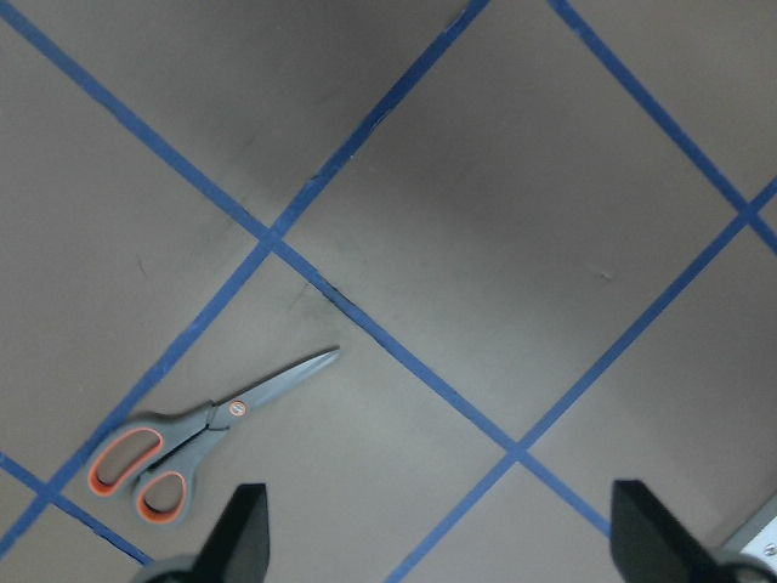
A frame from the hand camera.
**Question:** If a grasp were aimed at the exact centre of this view, on which side of the gripper would the whole scissors be, right or left? Format: JSON
**Answer:** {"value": "left"}

**Question:** If you pull the blade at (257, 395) toward the centre of the photo, on which side of it are you, right or left? Format: JSON
**Answer:** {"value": "right"}

**Question:** After the wrist spins the camera 180 degrees about its viewing axis, where does the blade appear, right or left? Format: JSON
**Answer:** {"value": "right"}

**Question:** With the camera turning leftward, would whatever is at the centre of the current view leave the shot later or earlier than the whole scissors? Format: JSON
**Answer:** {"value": "earlier"}

